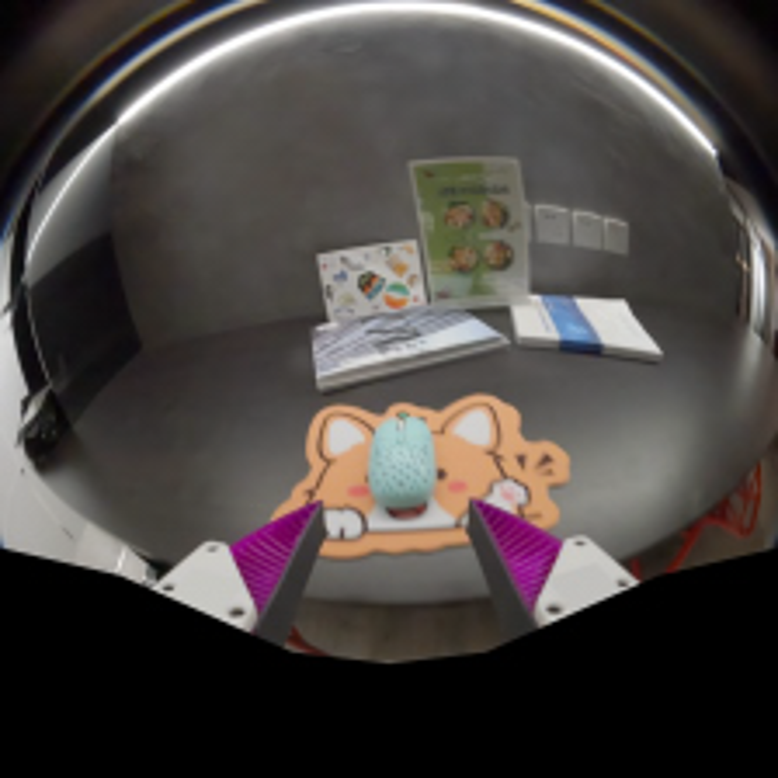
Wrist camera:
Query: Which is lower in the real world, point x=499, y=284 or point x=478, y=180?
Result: Point x=499, y=284.
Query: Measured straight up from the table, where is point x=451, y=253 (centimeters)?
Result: 12.6 centimetres.
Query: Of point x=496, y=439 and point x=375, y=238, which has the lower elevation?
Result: Point x=496, y=439.
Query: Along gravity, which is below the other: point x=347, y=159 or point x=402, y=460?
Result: Point x=402, y=460.
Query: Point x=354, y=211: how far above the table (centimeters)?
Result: 22.7 centimetres.
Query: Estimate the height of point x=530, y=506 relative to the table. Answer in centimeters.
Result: 0.0 centimetres.
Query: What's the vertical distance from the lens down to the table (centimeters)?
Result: 22.6 centimetres.
